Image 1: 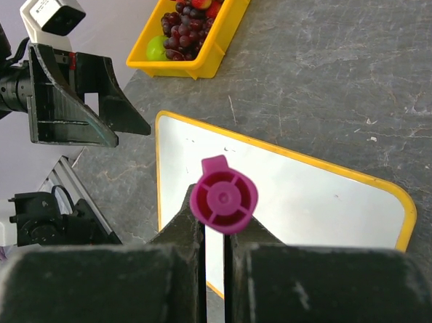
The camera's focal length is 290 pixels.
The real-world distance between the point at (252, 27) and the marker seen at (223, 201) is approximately 21.5 in.
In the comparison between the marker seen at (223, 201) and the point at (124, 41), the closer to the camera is the marker seen at (223, 201).
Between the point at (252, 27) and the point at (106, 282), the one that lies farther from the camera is the point at (252, 27).
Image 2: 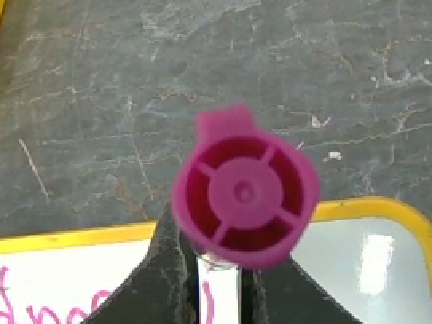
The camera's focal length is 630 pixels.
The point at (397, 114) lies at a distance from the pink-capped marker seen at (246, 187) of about 11.2 in.
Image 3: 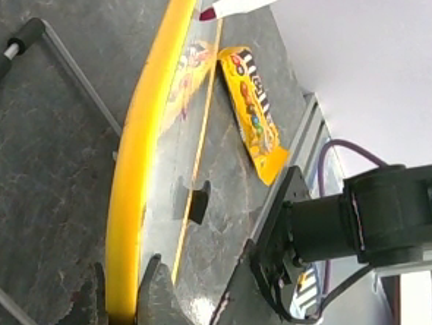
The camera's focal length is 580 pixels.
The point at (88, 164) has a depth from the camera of 13.3 in.
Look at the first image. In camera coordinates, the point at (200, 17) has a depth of 22.8 in.
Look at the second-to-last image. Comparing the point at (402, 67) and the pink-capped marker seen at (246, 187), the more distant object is the point at (402, 67).
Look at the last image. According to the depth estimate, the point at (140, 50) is 17.0 in from the camera.
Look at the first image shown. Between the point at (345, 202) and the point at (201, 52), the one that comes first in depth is the point at (345, 202).
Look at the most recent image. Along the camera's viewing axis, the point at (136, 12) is 17.2 in out.
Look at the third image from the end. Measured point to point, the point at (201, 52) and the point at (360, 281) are 20.1 in apart.
